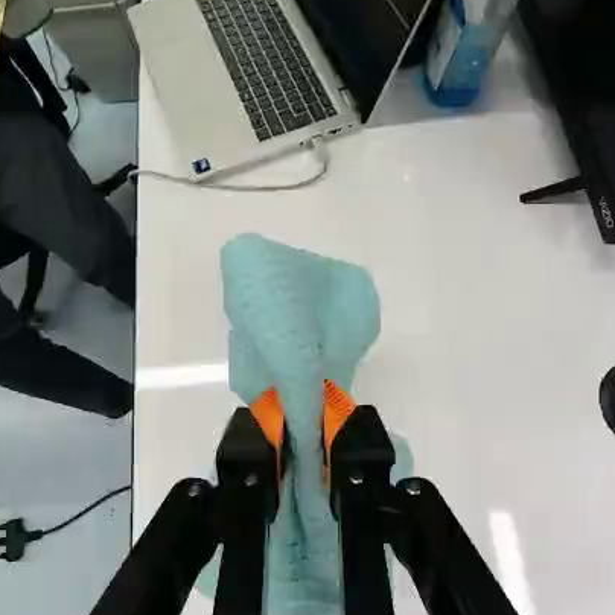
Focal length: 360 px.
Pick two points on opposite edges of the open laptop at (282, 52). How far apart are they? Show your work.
True size ≈ 32.7 cm
Endpoints: (158, 97), (432, 0)
Size in the image = √((432 − 158)² + (97 − 0)²) = 291 px
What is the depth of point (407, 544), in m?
0.118
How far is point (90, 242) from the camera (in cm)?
69.6
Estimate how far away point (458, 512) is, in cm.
32.8
